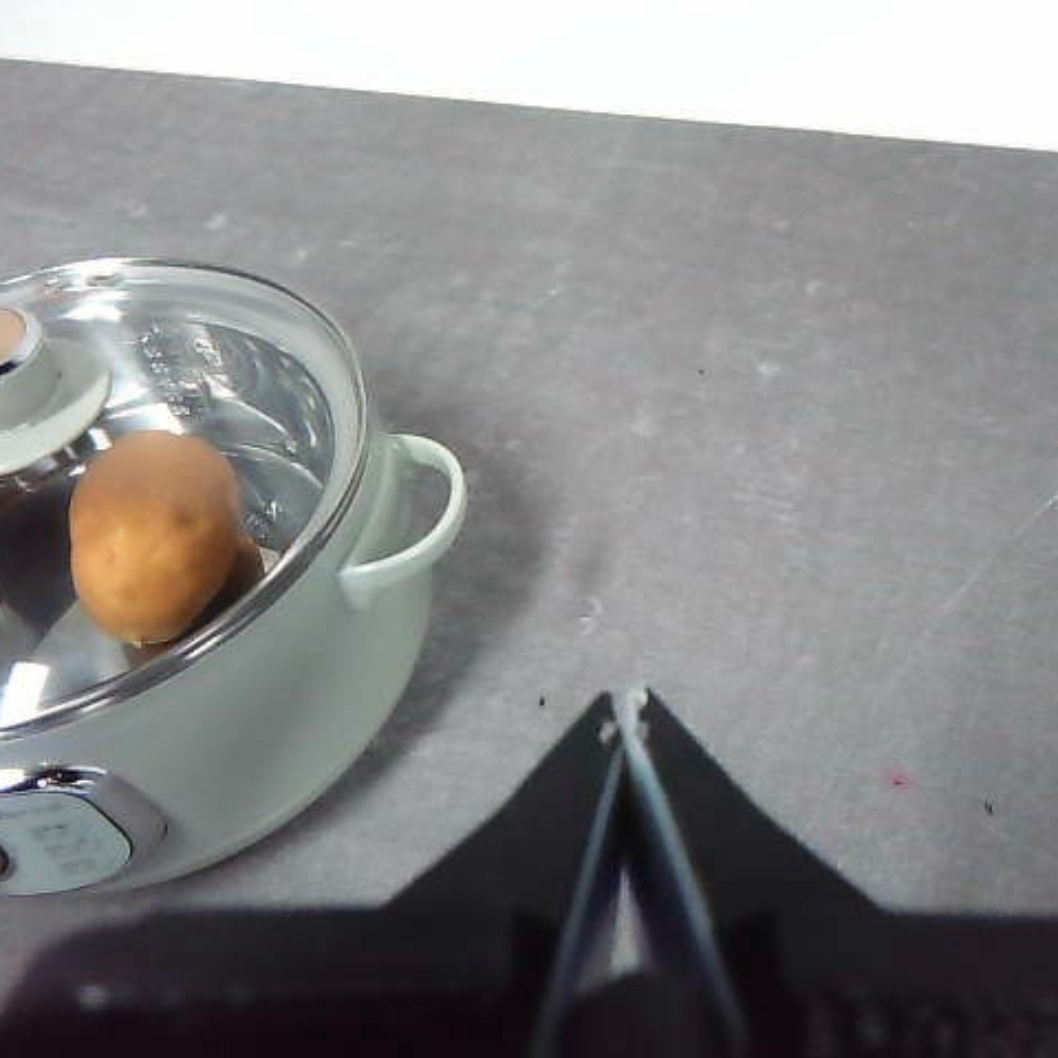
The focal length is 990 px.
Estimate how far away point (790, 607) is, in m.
0.481
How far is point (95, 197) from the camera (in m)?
0.730
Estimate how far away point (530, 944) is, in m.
0.064
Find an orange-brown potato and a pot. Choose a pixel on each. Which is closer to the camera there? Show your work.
Orange-brown potato: pixel (150, 536), depth ≈ 38.5 cm
Pot: pixel (236, 728), depth ≈ 34.0 cm
Comparison: 34.0 < 38.5
Answer: pot
